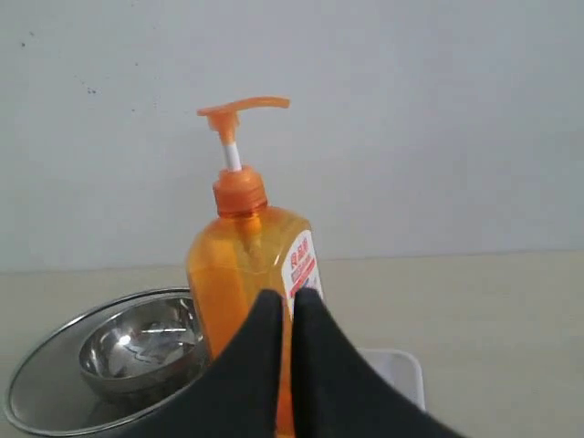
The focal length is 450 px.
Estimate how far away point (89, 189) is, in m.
0.778
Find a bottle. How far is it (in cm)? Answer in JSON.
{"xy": [256, 248], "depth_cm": 30.5}
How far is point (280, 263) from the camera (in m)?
0.301
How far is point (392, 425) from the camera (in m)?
0.061
